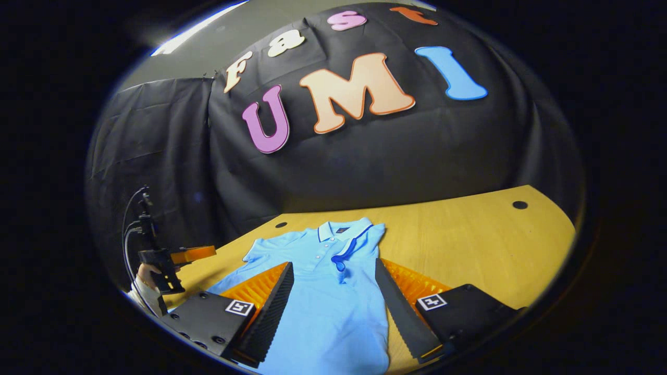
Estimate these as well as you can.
Input: Looking from the camera, how much further away is the surface at (224, 148) than the table near (469, 245)?
A: 13.4 centimetres B: 6.7 centimetres C: 53.8 centimetres D: 26.9 centimetres
Output: C
Input: In this picture, how far from the camera is the surface at (323, 180)?
A: 92.7 centimetres B: 64.0 centimetres
Output: B
Input: I want to know how far the surface at (472, 224) is from the camera.
A: 15.2 centimetres B: 28.6 centimetres
Output: B
